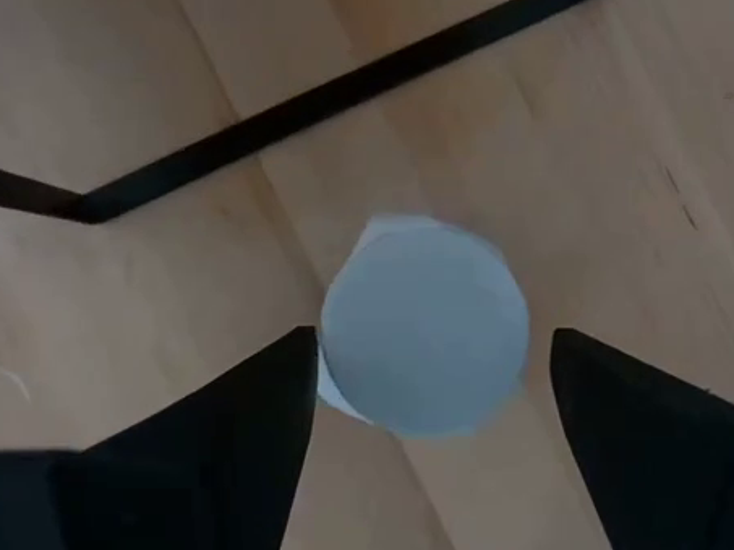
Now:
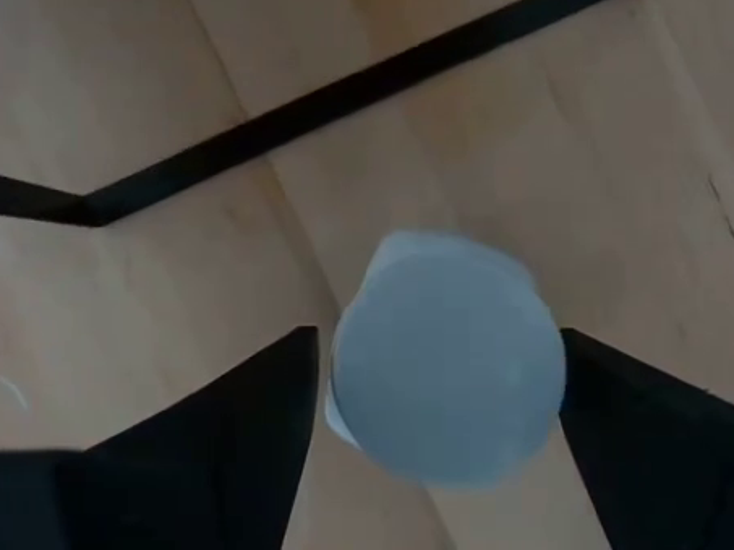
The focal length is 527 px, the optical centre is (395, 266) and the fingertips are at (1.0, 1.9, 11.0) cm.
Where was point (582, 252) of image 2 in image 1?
[555, 243]
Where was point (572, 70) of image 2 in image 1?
[540, 74]
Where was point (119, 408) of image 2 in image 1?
[123, 400]
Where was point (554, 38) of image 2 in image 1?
[524, 44]
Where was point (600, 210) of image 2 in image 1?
[569, 204]
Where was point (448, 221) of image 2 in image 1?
[428, 216]
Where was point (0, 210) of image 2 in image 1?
[0, 203]
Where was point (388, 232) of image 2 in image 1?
[369, 219]
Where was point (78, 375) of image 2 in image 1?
[81, 369]
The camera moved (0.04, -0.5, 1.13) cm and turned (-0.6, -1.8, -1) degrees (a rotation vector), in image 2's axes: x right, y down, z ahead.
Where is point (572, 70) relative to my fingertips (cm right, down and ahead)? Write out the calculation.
In image 1: (540, 74)
Lens distortion: small
With the camera's turn undone = (540, 74) rotated by (0.6, 1.8, 1) degrees = (562, 69)
Disparity in x = 562 - 572 = -10 px
Pixels from centre = 562 - 395 = 167 px
Depth = (focal length * move right - pixels from centre * move ahead) / disparity = (527 * 0.04 - 167 * 1.13) / (-10) = (21.08 - 188.71) / (-10) = -167.63 / (-10) = 16.8 cm
Right of the camera = (x - centre x) * depth / focal length = (572 - 395) * 16.8 / 527 = 5.6 cm
Down from the camera = (y - centre y) * depth / focal length = (70 - 266) * 16.8 / 527 = -6.2 cm
From the fingertips = (right, down, depth) - fingertips = (5.6, -6.2, 16.8) - (1.0, 1.9, 11.0) = (4.6, -8.1, 5.8) cm
Between the fingers? no
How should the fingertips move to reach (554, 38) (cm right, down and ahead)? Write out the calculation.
In image 1: (524, 44)
Lens distortion: small
With the camera's turn undone = (524, 44) rotated by (0.6, 1.8, 1) degrees = (546, 38)
Disparity in x = 546 - 554 = -8 px, too small to triangulate
Depth by eye ≈ 17.5 cm
Right of the camera = (x - centre x) * depth / focal length = (554 - 395) * 17.5 / 527 = 5.3 cm
Down from the camera = (y - centre y) * depth / focal length = (38 - 266) * 17.5 / 527 = -7.6 cm
From the fingertips = (right, down, depth) - fingertips = (5.3, -7.6, 17.5) - (1.0, 1.9, 11.0) = (4.3, -9.5, 6.5) cm
Between the fingers? no
